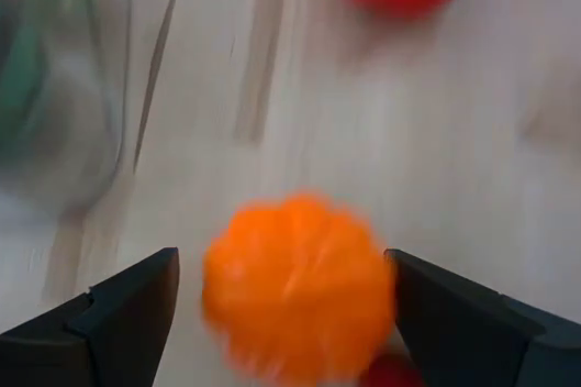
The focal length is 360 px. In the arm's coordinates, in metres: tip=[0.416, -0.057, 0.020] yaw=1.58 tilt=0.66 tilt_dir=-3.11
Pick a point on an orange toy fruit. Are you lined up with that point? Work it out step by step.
Orange toy fruit: pixel (298, 291)
Where the gripper would land if lowered straight down: (281, 263)
Offset right in the image ≈ 0.002 m
Offset up in the image ≈ -0.010 m
Image right, in the arm's axes = (cos(yaw), sin(yaw)) = (cos(1.58), sin(1.58)) = (-0.009, 1.000)
Image up, in the arm's axes = (-sin(yaw), cos(yaw)) = (-1.000, -0.009)
Move = offset right * image right + offset up * image up = 0.002 * (-0.009, 1.000) + (-0.010) * (-1.000, -0.009) = (0.010, 0.002) m
Target = tip + move = (0.416, -0.057) + (0.010, 0.002) = (0.426, -0.055) m
Length of the move = sqrt(0.010^2 + 0.002^2) = 0.010 m
Lined up (within 0.02 m)? 0.010 < 0.02, so yes
